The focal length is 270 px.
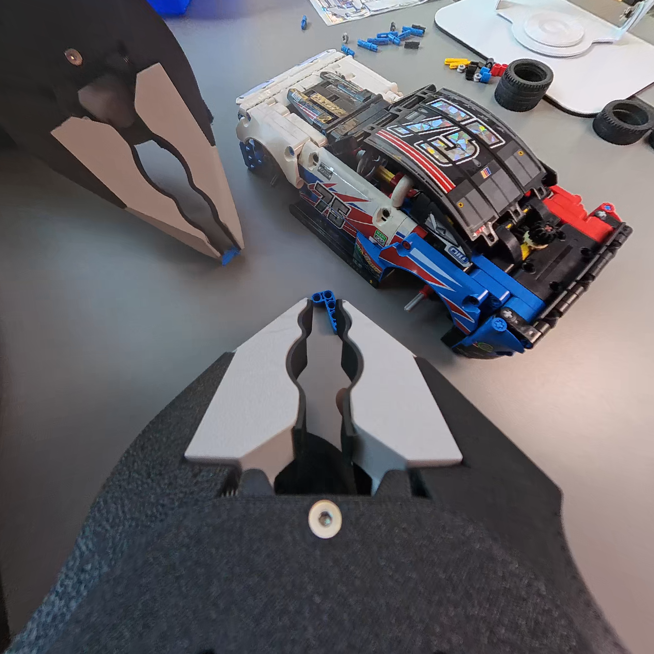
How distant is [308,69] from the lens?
21.6 cm

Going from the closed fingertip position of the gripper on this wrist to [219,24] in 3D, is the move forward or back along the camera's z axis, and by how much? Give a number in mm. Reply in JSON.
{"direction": "forward", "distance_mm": 169}

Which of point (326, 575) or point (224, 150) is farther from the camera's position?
point (224, 150)

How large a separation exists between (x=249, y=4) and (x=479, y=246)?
0.433m

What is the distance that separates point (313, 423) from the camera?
16.6cm

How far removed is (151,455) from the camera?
0.063 metres

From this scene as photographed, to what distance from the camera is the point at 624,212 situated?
224 mm

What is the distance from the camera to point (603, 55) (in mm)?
295

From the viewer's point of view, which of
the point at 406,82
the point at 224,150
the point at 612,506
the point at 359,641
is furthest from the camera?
the point at 406,82

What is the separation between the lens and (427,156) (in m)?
0.148

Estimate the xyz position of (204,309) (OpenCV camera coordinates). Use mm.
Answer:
(-86, -13, 193)

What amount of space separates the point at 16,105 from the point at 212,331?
0.137 metres

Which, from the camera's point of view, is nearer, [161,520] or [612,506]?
[161,520]

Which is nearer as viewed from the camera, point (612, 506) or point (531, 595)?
point (531, 595)

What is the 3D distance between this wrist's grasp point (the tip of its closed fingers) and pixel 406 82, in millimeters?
285

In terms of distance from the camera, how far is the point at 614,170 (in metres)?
0.241

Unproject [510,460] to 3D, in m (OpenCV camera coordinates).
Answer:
(0.042, 0.031, 0.063)

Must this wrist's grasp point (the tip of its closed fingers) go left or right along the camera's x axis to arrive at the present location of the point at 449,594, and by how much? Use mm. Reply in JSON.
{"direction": "right", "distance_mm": 18}

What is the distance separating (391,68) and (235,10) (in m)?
0.213

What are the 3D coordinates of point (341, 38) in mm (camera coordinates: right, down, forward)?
(16, -330, 313)

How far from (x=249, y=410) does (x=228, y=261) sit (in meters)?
0.150

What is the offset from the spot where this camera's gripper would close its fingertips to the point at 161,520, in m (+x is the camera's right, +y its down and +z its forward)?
(-0.032, 0.052, -0.100)

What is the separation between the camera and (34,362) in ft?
0.583

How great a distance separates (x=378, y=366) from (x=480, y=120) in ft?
0.546

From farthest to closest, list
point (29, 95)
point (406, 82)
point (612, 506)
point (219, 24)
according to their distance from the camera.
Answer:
point (219, 24) → point (406, 82) → point (612, 506) → point (29, 95)

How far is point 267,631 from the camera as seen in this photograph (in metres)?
0.038

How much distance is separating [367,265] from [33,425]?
229 millimetres
